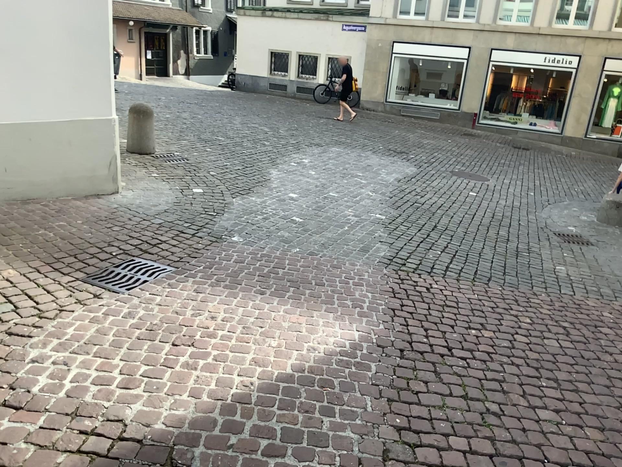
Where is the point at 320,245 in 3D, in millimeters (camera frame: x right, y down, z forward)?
(130, 104, 4512)

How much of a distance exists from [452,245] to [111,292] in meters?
3.11

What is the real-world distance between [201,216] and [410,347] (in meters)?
2.57

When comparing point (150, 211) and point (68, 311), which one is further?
point (150, 211)

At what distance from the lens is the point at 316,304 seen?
133 inches

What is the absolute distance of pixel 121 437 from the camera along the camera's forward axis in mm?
1963

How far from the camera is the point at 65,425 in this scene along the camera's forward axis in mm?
1991

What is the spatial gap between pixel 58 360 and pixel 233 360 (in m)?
0.82

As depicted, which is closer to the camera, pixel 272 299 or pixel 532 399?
pixel 532 399

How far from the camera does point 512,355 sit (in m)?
3.04

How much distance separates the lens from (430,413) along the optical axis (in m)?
2.38

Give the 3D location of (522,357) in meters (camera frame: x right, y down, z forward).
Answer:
(1.27, 0.73, 3.02)

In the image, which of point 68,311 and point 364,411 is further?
point 68,311

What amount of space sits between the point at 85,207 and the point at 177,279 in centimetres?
168

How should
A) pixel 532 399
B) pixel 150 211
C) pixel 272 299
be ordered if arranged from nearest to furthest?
pixel 532 399 → pixel 272 299 → pixel 150 211

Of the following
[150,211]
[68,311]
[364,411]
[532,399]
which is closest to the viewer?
[364,411]

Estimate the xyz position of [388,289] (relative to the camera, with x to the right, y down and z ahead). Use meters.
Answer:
(0.61, 0.41, 3.77)

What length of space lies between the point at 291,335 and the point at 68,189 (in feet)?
9.99

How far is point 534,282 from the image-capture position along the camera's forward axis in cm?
434

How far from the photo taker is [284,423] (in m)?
2.17

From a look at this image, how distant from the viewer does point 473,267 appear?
4.47 metres

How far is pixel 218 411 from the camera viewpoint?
219 cm

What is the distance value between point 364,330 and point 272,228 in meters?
1.91
